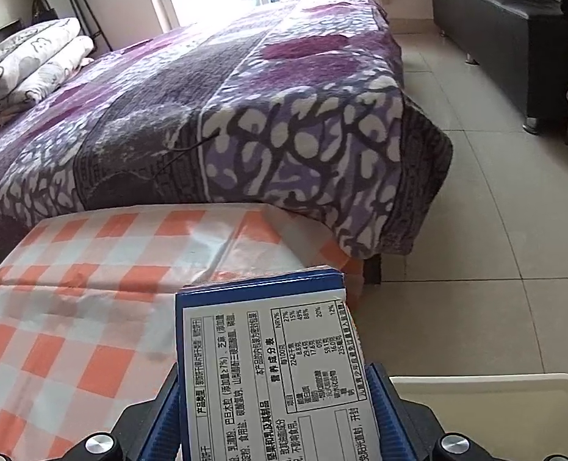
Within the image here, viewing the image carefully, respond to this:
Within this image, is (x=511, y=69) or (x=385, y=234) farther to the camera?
(x=511, y=69)

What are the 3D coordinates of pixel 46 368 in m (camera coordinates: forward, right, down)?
(0.350, -0.276, 0.150)

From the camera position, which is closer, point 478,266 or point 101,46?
point 478,266

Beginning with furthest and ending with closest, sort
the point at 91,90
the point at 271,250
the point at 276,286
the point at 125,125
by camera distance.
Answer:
the point at 91,90 → the point at 125,125 → the point at 271,250 → the point at 276,286

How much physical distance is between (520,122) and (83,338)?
130.1cm

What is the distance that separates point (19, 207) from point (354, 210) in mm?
688

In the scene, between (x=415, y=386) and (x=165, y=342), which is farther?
(x=165, y=342)

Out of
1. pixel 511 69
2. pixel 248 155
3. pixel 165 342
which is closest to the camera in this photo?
pixel 165 342

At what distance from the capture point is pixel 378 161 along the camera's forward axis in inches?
18.41

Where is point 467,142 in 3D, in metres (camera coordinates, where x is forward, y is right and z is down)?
(0.993, 0.532, -0.272)

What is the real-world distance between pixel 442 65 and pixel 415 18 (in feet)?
2.53

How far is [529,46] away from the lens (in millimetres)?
773

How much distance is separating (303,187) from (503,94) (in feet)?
3.89

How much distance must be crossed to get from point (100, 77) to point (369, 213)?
123.9cm

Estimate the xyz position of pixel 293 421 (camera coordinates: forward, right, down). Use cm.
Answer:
(8.9, 0.3, 4.9)

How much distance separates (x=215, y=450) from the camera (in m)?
0.08

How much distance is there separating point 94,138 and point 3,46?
1.44 m

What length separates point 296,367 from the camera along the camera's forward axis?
10.0 cm

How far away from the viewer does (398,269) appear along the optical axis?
2.280ft

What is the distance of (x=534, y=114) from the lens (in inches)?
35.89

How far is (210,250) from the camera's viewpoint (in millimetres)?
435

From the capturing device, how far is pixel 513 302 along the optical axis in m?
0.58

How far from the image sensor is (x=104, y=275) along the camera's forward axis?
0.43 meters
